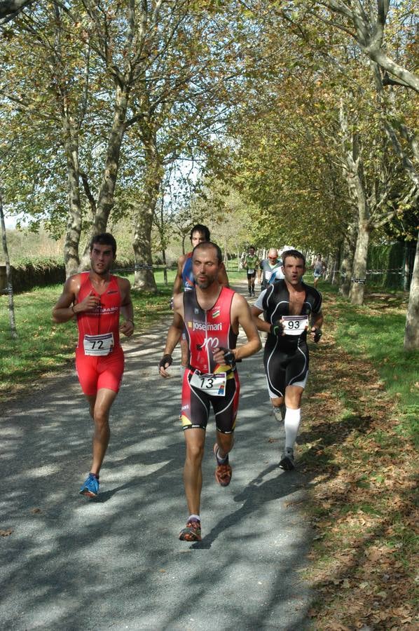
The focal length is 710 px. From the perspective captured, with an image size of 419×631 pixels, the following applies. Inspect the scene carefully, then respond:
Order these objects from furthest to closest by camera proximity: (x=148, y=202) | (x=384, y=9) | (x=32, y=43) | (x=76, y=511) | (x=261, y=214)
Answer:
1. (x=261, y=214)
2. (x=148, y=202)
3. (x=32, y=43)
4. (x=384, y=9)
5. (x=76, y=511)

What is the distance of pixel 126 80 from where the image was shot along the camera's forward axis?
1723 centimetres

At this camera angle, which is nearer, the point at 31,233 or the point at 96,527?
the point at 96,527

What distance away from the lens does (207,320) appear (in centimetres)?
502

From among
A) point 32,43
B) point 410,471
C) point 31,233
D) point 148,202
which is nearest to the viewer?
point 410,471

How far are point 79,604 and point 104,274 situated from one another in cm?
283

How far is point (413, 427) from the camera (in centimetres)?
779

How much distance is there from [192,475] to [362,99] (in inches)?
563

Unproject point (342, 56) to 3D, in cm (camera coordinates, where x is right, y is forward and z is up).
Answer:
(425, 2275, 829)

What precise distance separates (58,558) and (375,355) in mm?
9874

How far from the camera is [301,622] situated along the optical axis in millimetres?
3758

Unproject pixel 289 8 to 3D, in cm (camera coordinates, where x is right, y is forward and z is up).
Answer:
(129, 1150, 496)

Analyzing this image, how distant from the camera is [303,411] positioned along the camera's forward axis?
8.82 metres

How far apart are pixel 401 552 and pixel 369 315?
58.0 feet

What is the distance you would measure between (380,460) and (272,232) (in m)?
34.1

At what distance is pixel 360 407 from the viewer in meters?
8.98

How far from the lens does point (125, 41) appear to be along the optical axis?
57.5 ft

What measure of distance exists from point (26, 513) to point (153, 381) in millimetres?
5518

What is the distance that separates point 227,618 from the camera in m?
3.78

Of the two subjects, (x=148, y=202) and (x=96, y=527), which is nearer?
(x=96, y=527)

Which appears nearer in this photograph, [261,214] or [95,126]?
[95,126]

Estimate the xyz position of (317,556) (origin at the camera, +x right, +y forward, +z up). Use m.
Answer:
(0.70, 4.59, -1.56)

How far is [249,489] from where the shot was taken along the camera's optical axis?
234 inches
